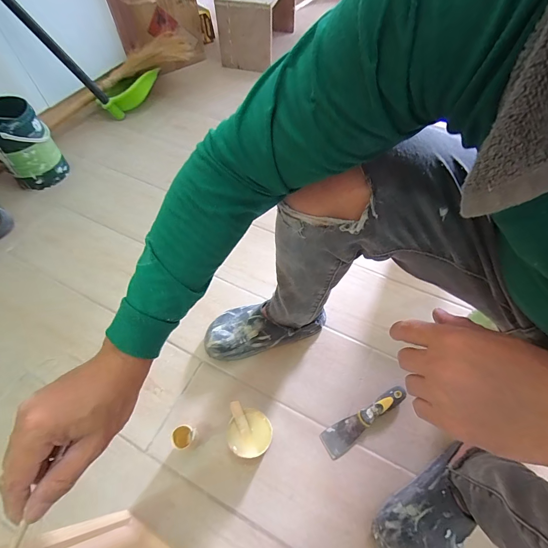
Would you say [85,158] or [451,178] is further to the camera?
[85,158]

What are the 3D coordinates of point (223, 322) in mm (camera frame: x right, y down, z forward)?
(-113, 107, 684)

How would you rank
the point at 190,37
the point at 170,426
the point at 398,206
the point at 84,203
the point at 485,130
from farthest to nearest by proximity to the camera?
the point at 190,37 > the point at 84,203 > the point at 170,426 > the point at 398,206 > the point at 485,130

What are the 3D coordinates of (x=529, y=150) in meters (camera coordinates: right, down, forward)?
(0.127, -0.061, 0.153)

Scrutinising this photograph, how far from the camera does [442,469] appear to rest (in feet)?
1.710

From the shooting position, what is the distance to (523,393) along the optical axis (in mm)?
198

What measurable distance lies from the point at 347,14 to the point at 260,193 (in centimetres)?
16.5

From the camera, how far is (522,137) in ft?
0.491

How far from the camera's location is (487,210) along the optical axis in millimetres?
180

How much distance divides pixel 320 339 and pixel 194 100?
100.5 centimetres

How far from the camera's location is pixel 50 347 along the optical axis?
0.685 meters

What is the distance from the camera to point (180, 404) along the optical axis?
2.073ft

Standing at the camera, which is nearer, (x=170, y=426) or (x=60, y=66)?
(x=170, y=426)

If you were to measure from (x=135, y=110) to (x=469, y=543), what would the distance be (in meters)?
1.437

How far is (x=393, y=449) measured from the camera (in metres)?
0.590

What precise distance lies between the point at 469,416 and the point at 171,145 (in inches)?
42.33

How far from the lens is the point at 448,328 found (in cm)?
24.2

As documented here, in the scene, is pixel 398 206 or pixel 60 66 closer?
pixel 398 206

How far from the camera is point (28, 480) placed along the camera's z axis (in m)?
0.246

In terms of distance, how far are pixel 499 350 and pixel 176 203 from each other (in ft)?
0.985

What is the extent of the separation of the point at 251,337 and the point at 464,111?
55.1 centimetres

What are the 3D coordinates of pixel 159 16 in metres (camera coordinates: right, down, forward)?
(-0.386, -0.868, 1.036)

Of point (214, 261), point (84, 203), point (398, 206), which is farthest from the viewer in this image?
point (84, 203)
